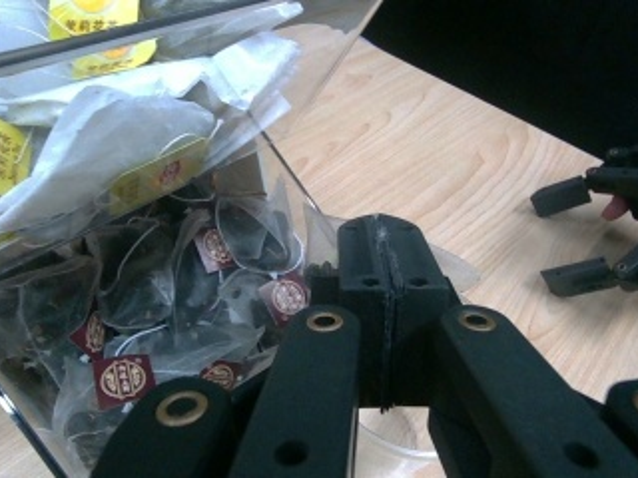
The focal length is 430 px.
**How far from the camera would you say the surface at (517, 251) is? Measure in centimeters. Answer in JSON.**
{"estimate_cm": 31.9}

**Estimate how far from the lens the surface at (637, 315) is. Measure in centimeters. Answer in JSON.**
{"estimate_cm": 28.8}

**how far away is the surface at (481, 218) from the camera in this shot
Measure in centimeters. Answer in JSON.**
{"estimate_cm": 34.1}

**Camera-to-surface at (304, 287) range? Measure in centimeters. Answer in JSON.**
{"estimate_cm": 19.3}

